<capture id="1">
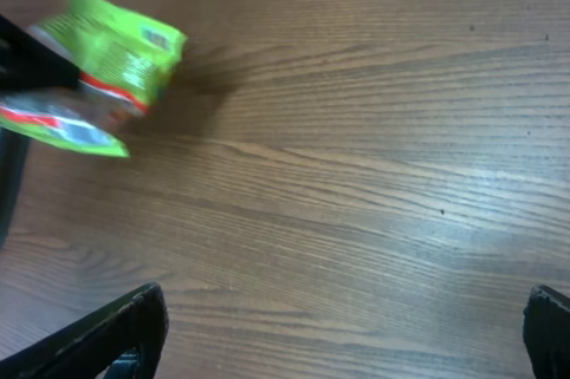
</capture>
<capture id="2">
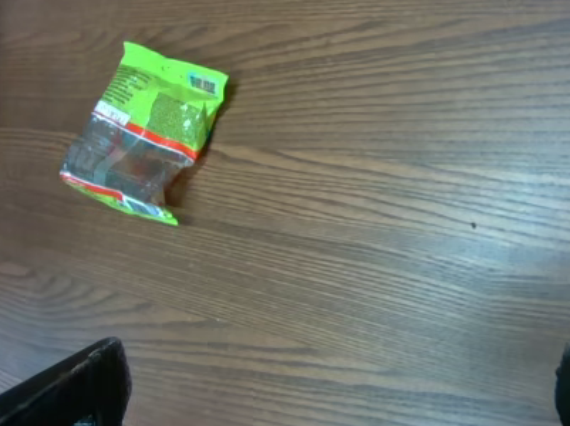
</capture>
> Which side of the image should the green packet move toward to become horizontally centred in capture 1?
right
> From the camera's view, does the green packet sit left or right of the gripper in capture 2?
left
